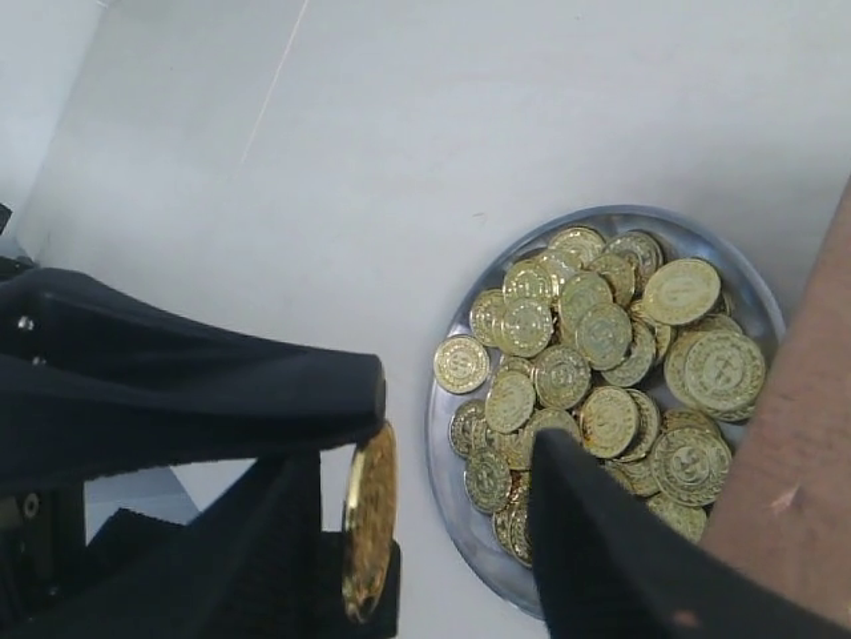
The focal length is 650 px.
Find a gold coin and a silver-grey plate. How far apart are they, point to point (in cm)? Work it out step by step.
Gold coin: pixel (462, 360), depth: about 39.3 cm
Silver-grey plate: pixel (684, 238), depth: about 31.2 cm
Difference across the image: about 12.0 cm
Depth difference = 39.3 - 31.2 = 8.1 cm
Straight-line distance = sqrt(difference across the image^2 + depth difference^2) = sqrt(12.0^2 + 8.1^2) = 14.5 cm
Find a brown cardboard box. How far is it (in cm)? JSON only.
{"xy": [781, 518], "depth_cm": 16.1}
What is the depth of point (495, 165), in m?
0.442
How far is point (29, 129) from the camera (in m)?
1.503
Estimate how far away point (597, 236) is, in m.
0.348
